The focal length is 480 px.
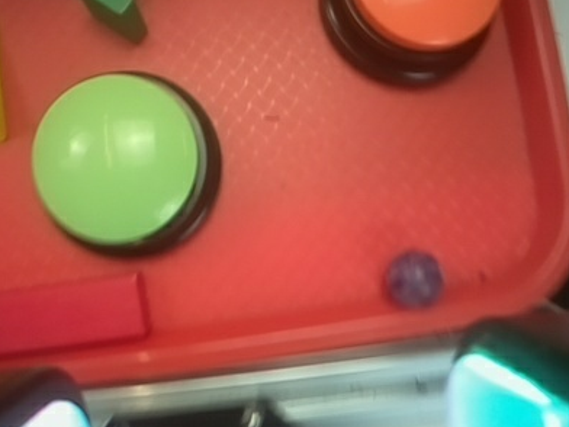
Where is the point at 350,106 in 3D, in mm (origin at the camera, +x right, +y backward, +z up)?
(33, -243, 54)

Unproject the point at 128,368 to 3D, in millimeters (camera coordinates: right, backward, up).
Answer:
(-72, -215, -71)

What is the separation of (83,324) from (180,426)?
0.212ft

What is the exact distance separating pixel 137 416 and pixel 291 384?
0.235ft

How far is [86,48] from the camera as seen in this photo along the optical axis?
236 mm

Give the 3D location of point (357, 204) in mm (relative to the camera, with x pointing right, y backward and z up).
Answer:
(37, -240, 5)

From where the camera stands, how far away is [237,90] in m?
0.239

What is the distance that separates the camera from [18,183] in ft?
0.756

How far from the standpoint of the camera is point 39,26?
0.773 feet

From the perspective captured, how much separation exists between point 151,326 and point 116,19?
14.6 centimetres

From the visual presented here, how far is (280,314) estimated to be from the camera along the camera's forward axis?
234 millimetres

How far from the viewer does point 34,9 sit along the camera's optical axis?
23.6 cm

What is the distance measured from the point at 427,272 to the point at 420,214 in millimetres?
34

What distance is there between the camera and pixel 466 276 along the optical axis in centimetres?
24.1

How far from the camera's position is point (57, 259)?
9.03 inches

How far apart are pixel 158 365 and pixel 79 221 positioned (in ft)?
0.244

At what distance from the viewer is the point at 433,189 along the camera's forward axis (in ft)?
0.800

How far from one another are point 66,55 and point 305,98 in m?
0.122
